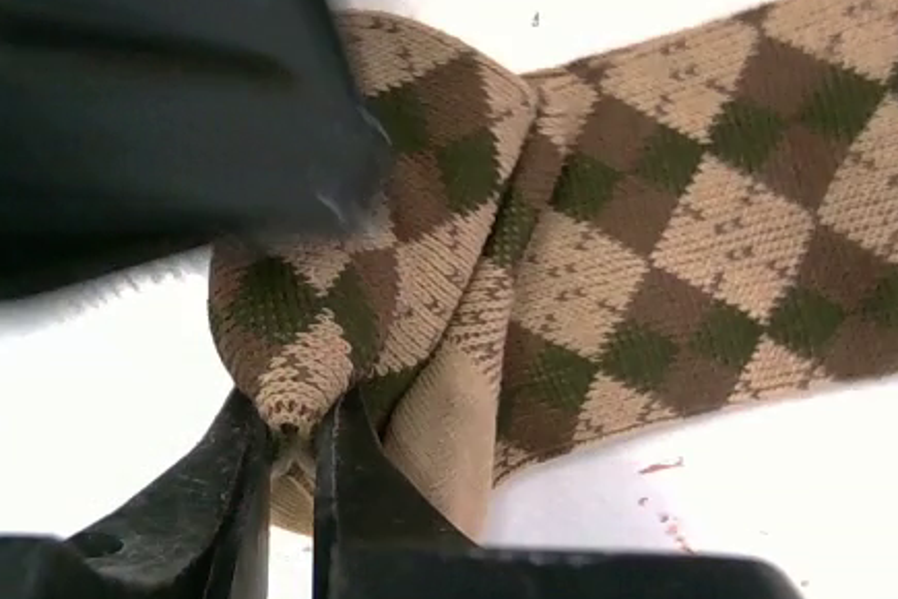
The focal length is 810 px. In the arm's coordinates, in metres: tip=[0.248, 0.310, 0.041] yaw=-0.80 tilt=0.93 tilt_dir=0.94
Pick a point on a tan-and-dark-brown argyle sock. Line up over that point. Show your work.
Tan-and-dark-brown argyle sock: at (707, 217)
Spot straight below the gripper: (338, 384)
Offset right in the image ≈ 0.075 m
Offset up in the image ≈ 0.034 m
Image right, in the arm's axes = (cos(yaw), sin(yaw)) = (cos(-0.80), sin(-0.80)) = (0.697, -0.717)
Image up, in the arm's axes = (-sin(yaw), cos(yaw)) = (0.717, 0.697)
Move = offset right * image right + offset up * image up = 0.075 * (0.697, -0.717) + 0.034 * (0.717, 0.697) = (0.077, -0.030) m
Goal = tip + move = (0.248, 0.310) + (0.077, -0.030) = (0.325, 0.280) m
Length of the move = sqrt(0.077^2 + (-0.030)^2) = 0.083 m
Lined up before moving (within 0.02 m)? 0.083 >= 0.02, so no
